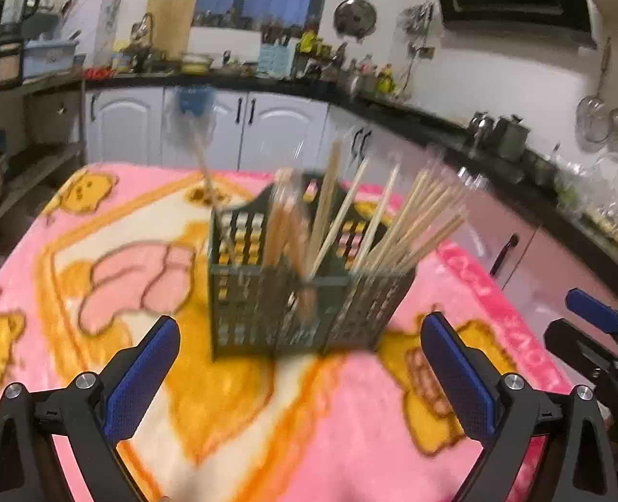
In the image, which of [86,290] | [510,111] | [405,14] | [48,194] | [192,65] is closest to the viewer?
[86,290]

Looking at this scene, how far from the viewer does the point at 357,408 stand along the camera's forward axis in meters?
0.249

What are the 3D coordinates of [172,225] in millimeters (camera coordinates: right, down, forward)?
(-214, -39, 430)

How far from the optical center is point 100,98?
104.1cm

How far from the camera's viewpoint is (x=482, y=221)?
0.570 meters

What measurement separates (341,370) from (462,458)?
16.2 cm

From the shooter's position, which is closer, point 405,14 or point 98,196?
point 98,196

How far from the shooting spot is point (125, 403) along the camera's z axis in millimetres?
63

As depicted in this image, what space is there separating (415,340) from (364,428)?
0.464 ft

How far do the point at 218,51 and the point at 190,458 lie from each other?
6.562 feet

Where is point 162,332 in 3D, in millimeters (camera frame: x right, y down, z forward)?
(-52, 30, 95)

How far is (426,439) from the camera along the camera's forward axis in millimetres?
226

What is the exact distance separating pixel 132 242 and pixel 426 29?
1939mm

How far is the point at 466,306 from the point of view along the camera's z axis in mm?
411

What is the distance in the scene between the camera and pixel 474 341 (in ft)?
1.146

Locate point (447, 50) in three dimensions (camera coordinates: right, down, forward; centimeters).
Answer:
(78.7, -109.6, 123.6)

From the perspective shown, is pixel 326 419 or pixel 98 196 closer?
pixel 326 419

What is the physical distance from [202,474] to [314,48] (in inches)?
79.78

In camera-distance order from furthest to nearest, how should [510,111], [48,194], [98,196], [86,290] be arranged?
[510,111] > [48,194] > [98,196] > [86,290]

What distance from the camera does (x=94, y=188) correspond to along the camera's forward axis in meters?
0.463

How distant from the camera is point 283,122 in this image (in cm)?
138.7

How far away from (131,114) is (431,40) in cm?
173.2
